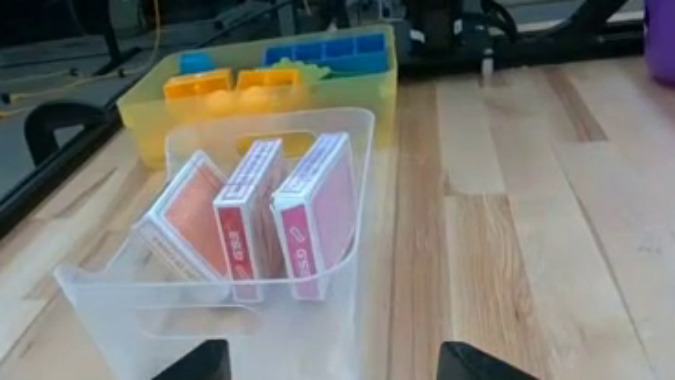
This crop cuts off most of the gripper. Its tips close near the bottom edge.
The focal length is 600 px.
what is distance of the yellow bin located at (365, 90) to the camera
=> About 0.496 m from the camera.
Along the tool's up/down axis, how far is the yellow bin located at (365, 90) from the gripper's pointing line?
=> Go 0.025 m up.
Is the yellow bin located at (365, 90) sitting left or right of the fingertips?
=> Pretty sure it's right.
